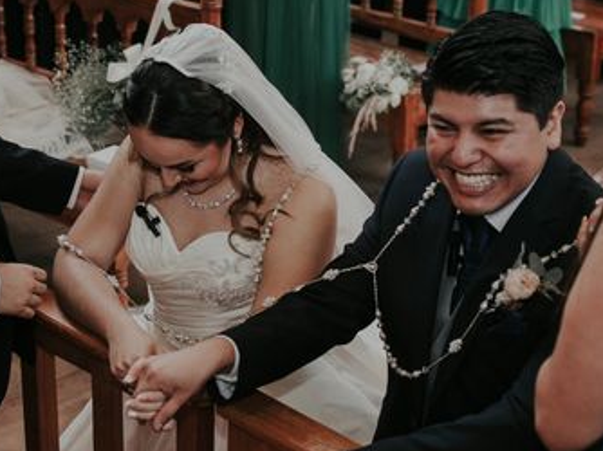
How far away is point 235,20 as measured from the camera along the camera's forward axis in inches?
219

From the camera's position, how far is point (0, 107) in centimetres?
491

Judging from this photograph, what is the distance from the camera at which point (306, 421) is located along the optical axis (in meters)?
2.17

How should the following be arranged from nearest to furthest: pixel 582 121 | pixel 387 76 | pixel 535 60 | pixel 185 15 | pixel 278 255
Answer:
pixel 535 60 < pixel 278 255 < pixel 185 15 < pixel 387 76 < pixel 582 121

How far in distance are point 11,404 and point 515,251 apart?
7.63 feet

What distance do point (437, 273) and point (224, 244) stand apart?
79cm

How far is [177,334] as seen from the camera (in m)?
2.99

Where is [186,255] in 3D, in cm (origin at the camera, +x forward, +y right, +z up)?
(289, -25, -7)

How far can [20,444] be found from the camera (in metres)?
3.79

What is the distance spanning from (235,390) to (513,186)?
58cm

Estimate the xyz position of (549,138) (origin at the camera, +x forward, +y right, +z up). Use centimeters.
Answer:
(217, 41, 14)

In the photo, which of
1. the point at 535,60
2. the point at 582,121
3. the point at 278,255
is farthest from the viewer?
the point at 582,121

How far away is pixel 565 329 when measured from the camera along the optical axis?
163 centimetres

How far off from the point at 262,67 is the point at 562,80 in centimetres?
337

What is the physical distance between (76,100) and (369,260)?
2326 mm

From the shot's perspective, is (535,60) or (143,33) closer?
(535,60)

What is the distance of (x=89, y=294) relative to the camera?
258 centimetres

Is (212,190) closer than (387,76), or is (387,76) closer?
(212,190)

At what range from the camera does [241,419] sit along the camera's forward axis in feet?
7.20

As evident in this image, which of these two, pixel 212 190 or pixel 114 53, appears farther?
pixel 114 53

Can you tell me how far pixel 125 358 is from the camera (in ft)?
7.72

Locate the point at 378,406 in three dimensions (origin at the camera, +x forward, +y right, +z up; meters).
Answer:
(2.89, 0.17, -0.40)

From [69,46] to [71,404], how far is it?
1.52 m
